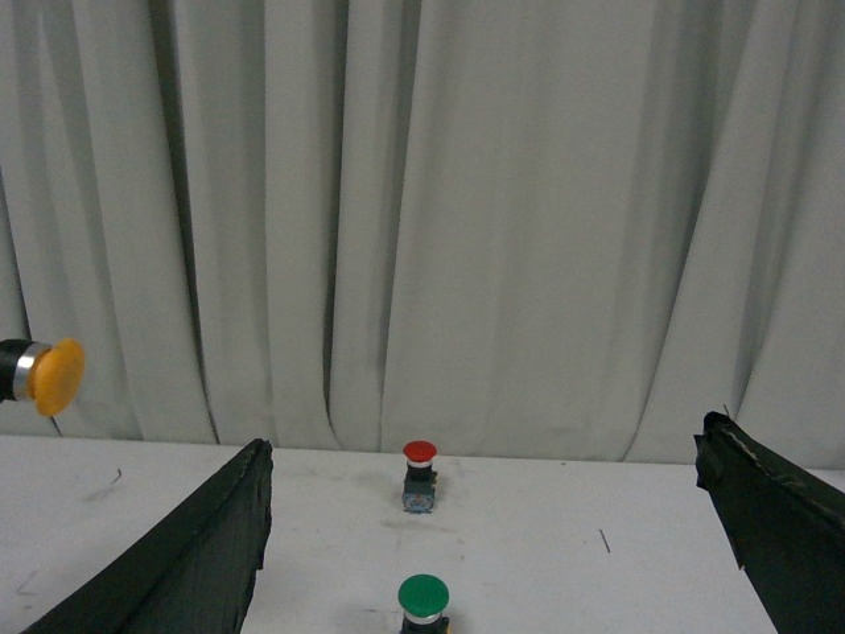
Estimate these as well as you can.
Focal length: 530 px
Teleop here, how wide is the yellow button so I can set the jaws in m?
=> 0.028 m
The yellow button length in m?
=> 0.046 m
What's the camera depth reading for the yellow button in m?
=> 0.303 m
